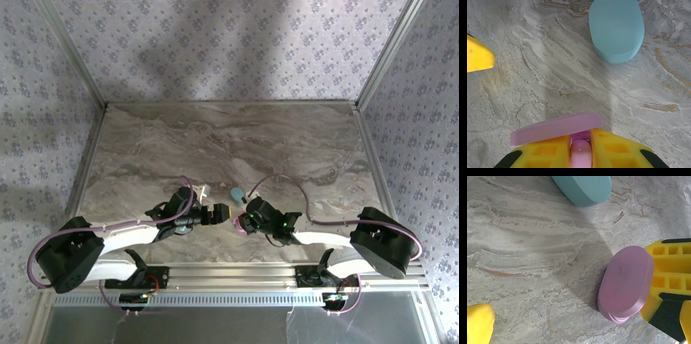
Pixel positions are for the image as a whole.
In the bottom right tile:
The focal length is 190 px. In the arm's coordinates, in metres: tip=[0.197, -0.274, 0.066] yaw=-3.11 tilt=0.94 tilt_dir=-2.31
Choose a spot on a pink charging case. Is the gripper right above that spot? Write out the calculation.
Pink charging case: at (626, 282)
Where the gripper would land: (534, 301)
Gap right in the image ~ 0.057 m
Gap up in the image ~ 0.013 m
Image right, in the arm's axes = (cos(yaw), sin(yaw)) = (cos(-3.11), sin(-3.11)) = (-1.000, -0.032)
Image up, in the arm's axes = (-sin(yaw), cos(yaw)) = (0.032, -1.000)
Move = gap right * image right + gap up * image up = 0.057 * (-1.000, -0.032) + 0.013 * (0.032, -1.000) = (-0.057, -0.015) m
Goal = tip + move = (0.197, -0.274) + (-0.057, -0.015) = (0.140, -0.289) m
Length of the move = sqrt((-0.057)**2 + (-0.015)**2) = 0.059 m
Lined up (within 0.02 m)? 0.059 >= 0.02, so no
